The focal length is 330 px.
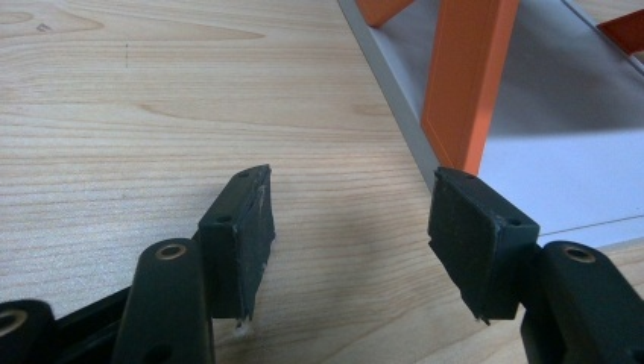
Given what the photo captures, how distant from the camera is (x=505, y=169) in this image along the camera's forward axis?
15.3 centimetres

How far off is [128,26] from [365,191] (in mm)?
131

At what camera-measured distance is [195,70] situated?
5.71 inches

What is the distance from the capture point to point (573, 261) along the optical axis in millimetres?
62

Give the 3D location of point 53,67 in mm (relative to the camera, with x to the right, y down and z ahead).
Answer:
(-104, -44, 126)

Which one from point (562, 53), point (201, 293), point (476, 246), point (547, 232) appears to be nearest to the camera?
point (201, 293)

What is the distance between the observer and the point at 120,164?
0.112 metres

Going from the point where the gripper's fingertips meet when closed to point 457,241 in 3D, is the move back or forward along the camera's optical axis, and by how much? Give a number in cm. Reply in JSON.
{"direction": "back", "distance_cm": 3.0}

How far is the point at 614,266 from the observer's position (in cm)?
6.1

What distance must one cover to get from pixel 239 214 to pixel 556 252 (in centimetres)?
6.5

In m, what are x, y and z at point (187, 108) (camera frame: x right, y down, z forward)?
(-0.054, -0.030, 0.132)

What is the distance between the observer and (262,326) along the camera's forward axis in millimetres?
96

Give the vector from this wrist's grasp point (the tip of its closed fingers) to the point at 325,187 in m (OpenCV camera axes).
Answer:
(-0.008, -0.005, 0.015)

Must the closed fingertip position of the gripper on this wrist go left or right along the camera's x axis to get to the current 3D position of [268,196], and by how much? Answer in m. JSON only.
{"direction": "left", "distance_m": 0.025}

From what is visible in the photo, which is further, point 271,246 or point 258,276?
point 271,246

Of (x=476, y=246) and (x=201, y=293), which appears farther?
(x=476, y=246)

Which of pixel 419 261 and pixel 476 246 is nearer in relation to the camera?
pixel 476 246

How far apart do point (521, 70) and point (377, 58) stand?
0.345 ft

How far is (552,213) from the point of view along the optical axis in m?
0.145

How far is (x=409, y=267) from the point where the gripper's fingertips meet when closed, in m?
0.032

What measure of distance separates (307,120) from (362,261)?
0.066 meters

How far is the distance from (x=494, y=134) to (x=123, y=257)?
6.59 inches

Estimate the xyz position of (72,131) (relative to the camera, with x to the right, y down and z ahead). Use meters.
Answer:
(-0.087, -0.018, 0.114)

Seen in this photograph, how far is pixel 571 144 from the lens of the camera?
7.01 inches

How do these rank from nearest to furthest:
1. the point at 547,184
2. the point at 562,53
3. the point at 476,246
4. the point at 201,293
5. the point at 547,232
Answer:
the point at 201,293 < the point at 476,246 < the point at 547,232 < the point at 547,184 < the point at 562,53

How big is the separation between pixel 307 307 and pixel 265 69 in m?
0.110

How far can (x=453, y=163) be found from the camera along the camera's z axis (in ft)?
0.419
